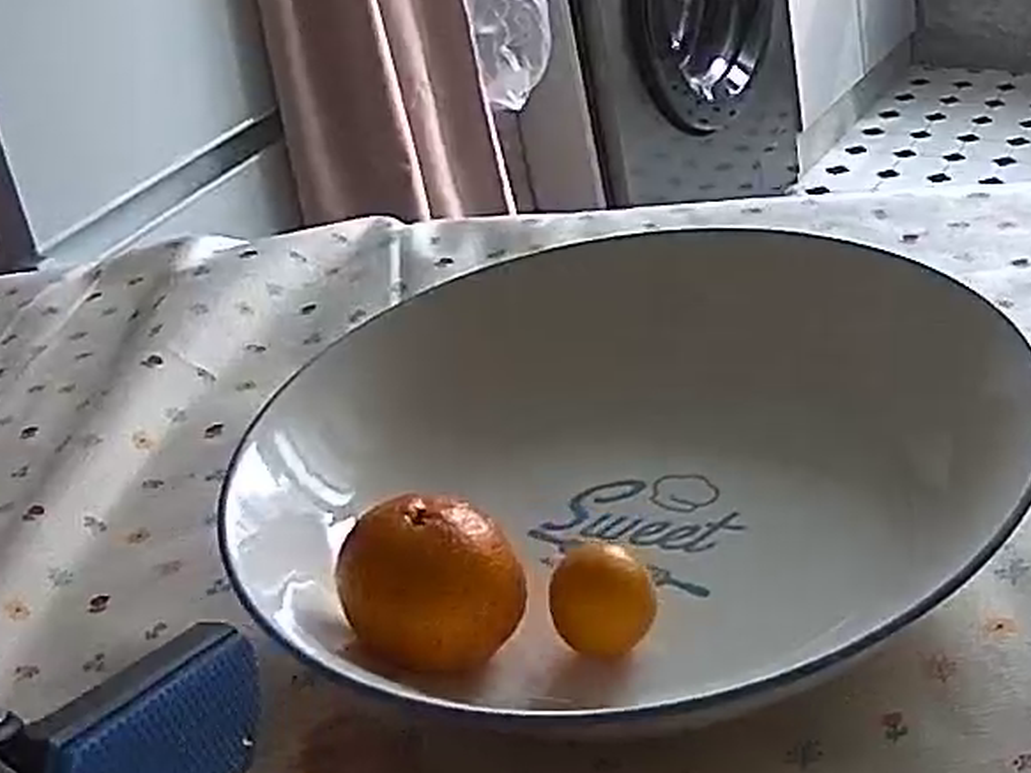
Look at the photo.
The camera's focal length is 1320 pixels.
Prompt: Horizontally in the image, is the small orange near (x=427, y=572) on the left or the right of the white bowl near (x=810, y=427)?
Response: Left.

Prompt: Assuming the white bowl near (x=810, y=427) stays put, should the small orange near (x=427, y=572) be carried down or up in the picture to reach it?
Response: Up.

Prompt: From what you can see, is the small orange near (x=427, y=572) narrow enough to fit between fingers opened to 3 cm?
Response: No.

